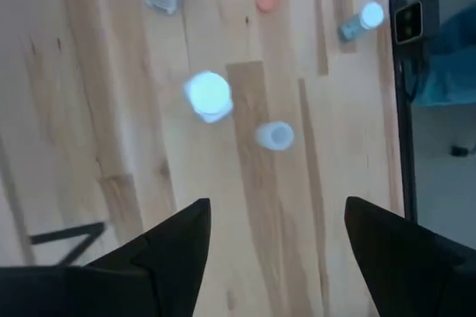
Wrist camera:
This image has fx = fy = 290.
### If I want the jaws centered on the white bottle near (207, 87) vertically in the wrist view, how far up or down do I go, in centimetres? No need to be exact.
up by 3

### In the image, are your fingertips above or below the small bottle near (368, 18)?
below

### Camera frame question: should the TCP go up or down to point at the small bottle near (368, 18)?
up

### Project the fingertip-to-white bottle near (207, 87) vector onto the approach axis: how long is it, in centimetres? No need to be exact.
18

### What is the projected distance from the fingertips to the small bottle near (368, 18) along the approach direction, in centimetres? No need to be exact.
26

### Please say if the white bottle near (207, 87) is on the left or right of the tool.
left

